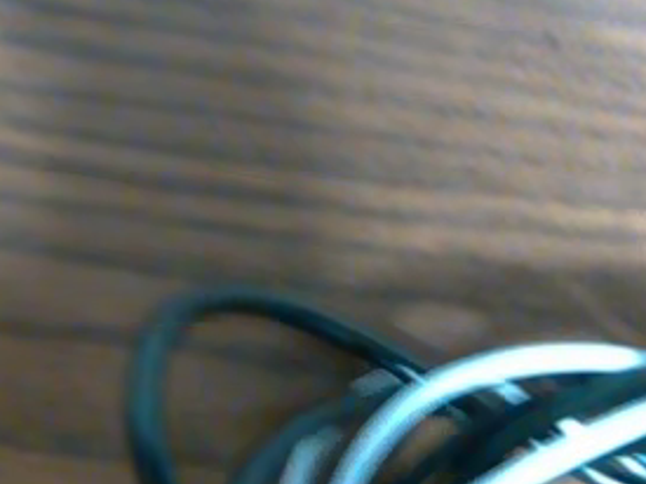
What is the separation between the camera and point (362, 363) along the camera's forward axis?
0.13 meters

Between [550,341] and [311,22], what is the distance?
0.07m

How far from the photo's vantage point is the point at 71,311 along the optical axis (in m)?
0.11

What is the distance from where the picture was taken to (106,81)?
0.12 metres

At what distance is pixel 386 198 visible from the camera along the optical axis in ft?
0.46

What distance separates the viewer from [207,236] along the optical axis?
0.12 m

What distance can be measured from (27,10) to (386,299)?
0.250ft

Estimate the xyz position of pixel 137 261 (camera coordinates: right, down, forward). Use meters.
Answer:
(-0.029, 0.003, 0.118)

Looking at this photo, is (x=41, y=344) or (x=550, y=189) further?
(x=550, y=189)

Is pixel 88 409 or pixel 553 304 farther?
pixel 553 304

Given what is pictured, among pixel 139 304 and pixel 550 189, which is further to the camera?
pixel 550 189

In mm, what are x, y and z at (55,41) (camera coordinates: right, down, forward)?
(-43, -32, 120)

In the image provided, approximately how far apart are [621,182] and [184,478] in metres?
0.10

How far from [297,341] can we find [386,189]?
0.03 m

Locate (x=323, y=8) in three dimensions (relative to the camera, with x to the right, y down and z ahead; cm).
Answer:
(-0.1, -4.2, 14.1)

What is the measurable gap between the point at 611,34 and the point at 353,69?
60 mm

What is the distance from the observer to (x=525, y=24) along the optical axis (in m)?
0.16

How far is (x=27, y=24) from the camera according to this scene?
0.12 m

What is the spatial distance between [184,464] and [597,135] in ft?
0.34

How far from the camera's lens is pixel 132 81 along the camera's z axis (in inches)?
4.87

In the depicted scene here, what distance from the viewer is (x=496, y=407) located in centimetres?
12.1
